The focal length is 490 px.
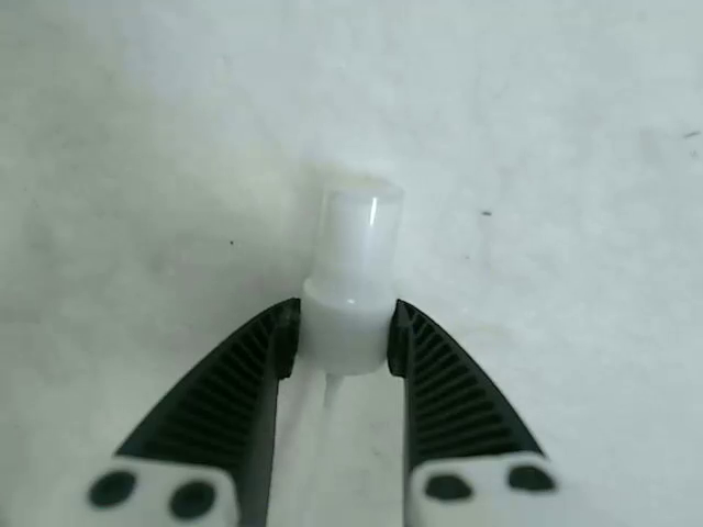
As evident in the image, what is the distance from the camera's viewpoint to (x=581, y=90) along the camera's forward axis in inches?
4.95

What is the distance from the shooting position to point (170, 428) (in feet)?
0.300

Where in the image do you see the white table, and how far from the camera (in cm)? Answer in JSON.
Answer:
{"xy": [549, 110], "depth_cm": 12.8}

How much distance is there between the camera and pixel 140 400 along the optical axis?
168 mm

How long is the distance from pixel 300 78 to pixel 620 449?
5.99 inches

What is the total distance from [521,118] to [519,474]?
0.292ft

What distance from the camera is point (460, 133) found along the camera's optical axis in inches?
5.17

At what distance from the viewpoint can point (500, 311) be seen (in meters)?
0.149

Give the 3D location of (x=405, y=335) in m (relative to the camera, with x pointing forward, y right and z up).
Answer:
(0.123, 0.011, -0.018)

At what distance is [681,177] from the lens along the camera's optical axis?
5.18 inches

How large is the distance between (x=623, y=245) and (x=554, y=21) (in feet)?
0.205

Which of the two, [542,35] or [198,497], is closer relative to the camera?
[198,497]

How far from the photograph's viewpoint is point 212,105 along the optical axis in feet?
0.436

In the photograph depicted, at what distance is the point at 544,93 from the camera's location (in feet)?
0.415

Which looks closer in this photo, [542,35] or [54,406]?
[542,35]

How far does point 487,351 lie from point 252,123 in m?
0.096

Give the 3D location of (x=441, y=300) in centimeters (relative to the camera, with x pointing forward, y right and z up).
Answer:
(14.9, 2.4, -1.1)

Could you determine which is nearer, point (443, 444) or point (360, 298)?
point (443, 444)
